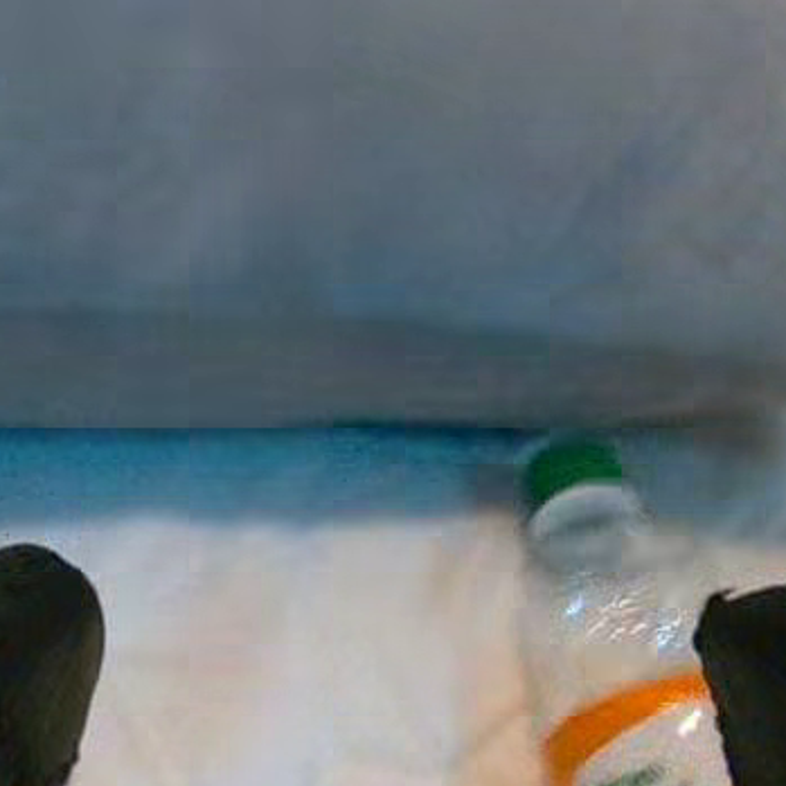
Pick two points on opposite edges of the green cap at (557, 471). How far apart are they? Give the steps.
Physical span ~ 2.8 cm
Edge pixels: (526, 482), (614, 453)
Apparent span = sqrt((614 - 526)**2 + (482 - 453)**2) = 93 px
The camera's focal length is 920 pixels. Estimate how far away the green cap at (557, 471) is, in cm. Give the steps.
Depth = focal length * physical span / apparent span = 920 * 2.8 / 93 = 27.7 cm
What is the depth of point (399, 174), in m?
0.210
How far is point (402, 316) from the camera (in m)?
0.222
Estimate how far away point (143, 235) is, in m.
0.210
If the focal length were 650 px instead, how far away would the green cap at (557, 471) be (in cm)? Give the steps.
Depth = focal length * physical span / apparent span = 650 * 2.8 / 93 = 19.6 cm
